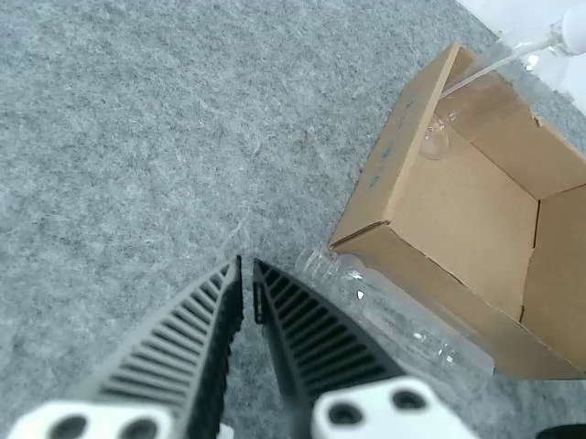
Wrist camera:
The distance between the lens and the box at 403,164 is 8.8 inches.
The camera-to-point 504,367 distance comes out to 9.9 inches.
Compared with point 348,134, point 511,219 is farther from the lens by 2.8 inches.
